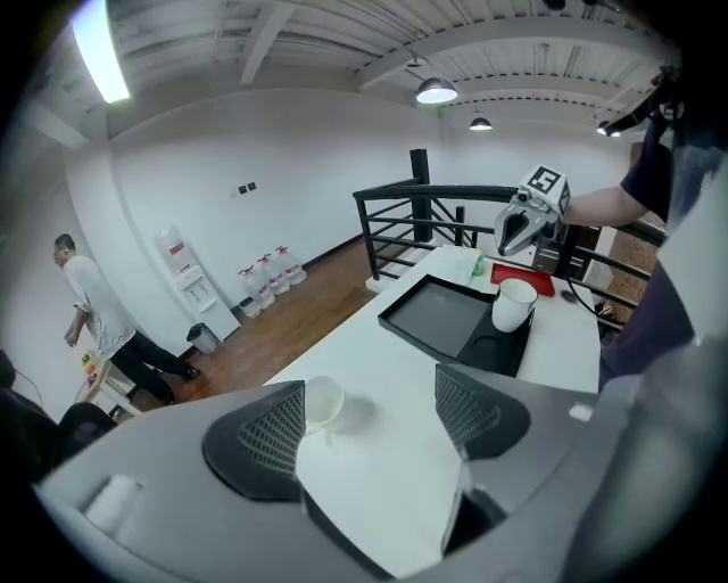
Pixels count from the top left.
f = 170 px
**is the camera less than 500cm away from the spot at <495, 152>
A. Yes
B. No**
A

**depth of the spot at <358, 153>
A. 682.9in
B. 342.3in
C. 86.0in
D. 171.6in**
C

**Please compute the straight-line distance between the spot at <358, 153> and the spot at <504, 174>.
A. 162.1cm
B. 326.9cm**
B

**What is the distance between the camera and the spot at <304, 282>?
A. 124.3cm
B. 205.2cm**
B

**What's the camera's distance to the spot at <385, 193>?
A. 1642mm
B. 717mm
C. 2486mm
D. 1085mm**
D

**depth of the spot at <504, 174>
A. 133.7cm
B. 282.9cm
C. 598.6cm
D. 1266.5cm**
B

